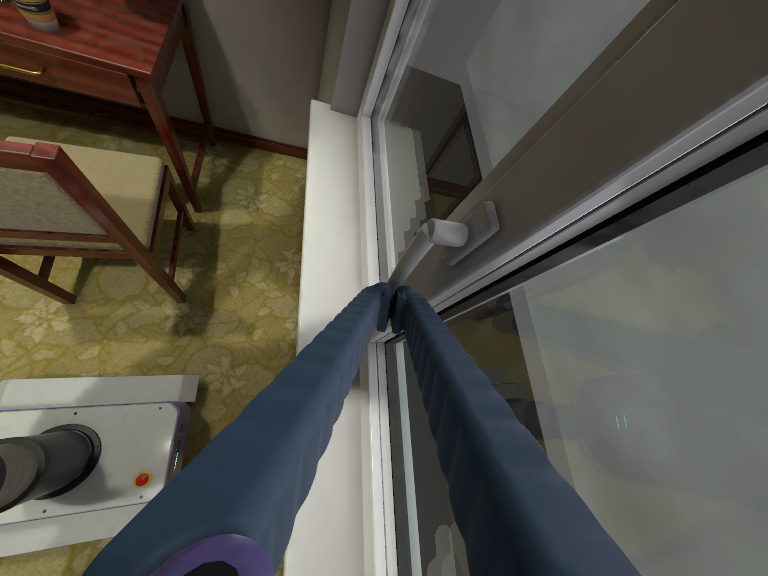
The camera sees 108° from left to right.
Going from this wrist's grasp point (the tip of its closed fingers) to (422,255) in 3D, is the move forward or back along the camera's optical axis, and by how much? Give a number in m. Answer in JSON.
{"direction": "back", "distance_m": 0.048}

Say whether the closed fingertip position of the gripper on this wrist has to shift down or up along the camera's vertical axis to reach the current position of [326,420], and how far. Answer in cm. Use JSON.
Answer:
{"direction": "down", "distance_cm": 2.8}

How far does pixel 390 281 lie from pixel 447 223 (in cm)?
9.5

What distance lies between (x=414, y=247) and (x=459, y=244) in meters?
0.039

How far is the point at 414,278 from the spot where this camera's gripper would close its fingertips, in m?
0.071

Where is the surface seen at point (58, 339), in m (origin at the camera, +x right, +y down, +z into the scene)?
(-1.315, 0.208, 1.117)

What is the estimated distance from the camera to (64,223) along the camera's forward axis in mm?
713

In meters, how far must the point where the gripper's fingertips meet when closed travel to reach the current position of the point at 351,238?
0.458

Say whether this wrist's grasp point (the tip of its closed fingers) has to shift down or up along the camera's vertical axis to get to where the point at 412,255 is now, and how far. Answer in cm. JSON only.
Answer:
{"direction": "up", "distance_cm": 5.0}

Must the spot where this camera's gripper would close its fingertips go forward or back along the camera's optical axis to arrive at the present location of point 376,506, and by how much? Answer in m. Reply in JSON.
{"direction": "forward", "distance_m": 0.139}

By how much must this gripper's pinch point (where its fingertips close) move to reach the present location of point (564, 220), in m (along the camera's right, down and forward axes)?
(0.108, -0.064, -0.124)

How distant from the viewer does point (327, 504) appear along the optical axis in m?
0.503

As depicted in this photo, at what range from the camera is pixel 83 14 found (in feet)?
2.717

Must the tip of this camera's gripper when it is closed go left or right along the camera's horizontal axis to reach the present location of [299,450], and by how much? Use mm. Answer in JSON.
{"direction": "left", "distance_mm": 31}

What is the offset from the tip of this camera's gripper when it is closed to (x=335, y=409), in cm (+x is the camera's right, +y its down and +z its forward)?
(-2.9, 3.1, -18.4)

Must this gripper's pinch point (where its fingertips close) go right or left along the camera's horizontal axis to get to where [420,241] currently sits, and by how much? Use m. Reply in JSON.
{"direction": "right", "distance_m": 0.023}

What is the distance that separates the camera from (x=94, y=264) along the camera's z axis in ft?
4.098

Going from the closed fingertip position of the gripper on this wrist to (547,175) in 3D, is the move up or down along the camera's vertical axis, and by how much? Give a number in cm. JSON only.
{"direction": "up", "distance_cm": 9.4}

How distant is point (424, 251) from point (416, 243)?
1.1cm

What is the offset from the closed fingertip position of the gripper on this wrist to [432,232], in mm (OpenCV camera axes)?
(32, -67, -73)
